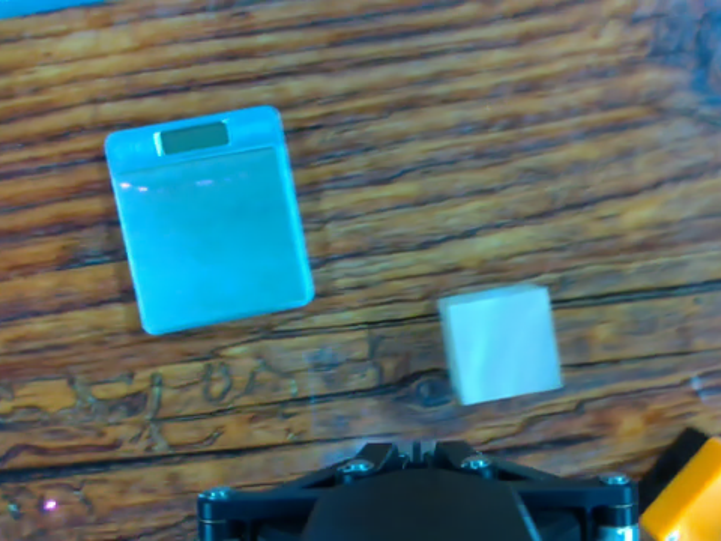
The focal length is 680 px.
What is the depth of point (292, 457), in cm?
44.4
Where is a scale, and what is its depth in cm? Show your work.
Position in the image: (200, 172)
Edges: (190, 119), (229, 320)
Apparent size = sqrt((229 - 190)^2 + (320 - 119)^2) = 205 px
Real size ≈ 12.6 cm
Distance = focal length * real size / apparent size = 680 * 12.6 / 205 = 41.8 cm
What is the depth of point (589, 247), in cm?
45.2
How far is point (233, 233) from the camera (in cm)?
42.3
